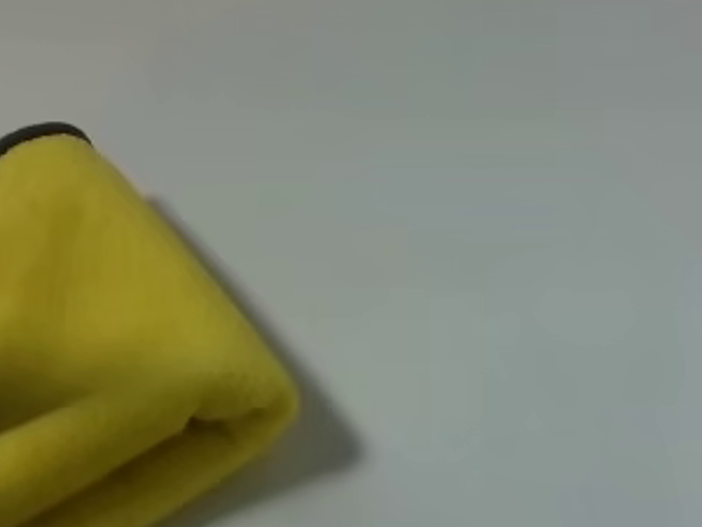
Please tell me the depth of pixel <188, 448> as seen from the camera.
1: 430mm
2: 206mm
1
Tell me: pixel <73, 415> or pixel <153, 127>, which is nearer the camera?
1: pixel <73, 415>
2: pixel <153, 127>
1
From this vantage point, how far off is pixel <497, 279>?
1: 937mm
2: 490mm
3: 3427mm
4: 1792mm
2
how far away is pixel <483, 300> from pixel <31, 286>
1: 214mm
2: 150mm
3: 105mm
2
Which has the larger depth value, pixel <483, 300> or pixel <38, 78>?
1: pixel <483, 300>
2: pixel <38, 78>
2
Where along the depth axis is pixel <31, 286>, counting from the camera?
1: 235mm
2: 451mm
2
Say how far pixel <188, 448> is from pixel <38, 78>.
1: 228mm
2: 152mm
1
